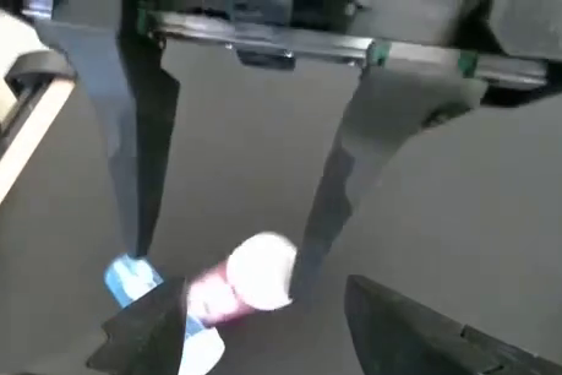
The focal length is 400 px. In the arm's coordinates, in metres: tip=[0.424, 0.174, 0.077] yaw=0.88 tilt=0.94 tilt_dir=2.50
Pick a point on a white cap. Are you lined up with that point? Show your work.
White cap: pixel (258, 267)
Spot straight below the gripper: (264, 364)
Error right in the picture ≈ -0.002 m
Error up in the picture ≈ 0.017 m
Picture right, in the arm's axes = (cos(yaw), sin(yaw)) = (cos(0.88), sin(0.88)) = (0.637, 0.771)
Picture up, in the arm's axes = (-sin(yaw), cos(yaw)) = (-0.771, 0.637)
Move = error right · picture right + error up · picture up = -0.002 · (0.637, 0.771) + 0.017 · (-0.771, 0.637) = (-0.014, 0.009) m
New position = tip + move = (0.424, 0.174) + (-0.014, 0.009) = (0.410, 0.183) m
Length of the move = √((-0.014)² + 0.009²) = 0.017 m
Lined up (within 0.02 m)? 0.017 < 0.02, so yes
